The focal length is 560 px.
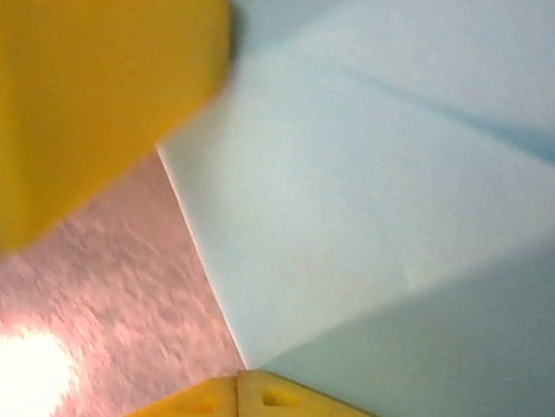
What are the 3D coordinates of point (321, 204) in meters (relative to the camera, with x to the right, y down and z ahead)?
(0.006, -0.001, 0.078)

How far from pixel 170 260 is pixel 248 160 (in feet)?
0.090

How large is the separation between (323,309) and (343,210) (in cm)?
1.6

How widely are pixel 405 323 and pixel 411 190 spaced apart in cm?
1.8

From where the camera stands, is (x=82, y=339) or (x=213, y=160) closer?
(x=213, y=160)

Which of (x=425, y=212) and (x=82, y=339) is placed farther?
(x=82, y=339)

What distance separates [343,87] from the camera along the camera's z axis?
7.1 centimetres

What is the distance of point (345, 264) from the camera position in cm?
7.8

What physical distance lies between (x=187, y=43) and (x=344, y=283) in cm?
3.8

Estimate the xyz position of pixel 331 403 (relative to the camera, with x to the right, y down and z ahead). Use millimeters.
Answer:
(8, 27, 80)

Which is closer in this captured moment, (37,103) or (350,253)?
(37,103)

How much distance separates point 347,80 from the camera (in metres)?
0.071

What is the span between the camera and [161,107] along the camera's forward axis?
0.069m

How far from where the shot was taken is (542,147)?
6.0 centimetres

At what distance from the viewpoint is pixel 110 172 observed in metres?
0.067

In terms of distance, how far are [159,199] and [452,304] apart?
51 millimetres

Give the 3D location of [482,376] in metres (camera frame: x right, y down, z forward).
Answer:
(0.025, 0.020, 0.071)

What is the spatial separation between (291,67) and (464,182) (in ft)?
0.087

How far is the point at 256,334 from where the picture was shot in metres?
0.092

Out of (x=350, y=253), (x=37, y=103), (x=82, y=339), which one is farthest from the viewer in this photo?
(x=82, y=339)

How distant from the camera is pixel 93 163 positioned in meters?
0.064

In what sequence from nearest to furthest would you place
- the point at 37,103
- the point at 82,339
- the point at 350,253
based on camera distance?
the point at 37,103, the point at 350,253, the point at 82,339

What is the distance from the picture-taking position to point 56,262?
12.2 cm
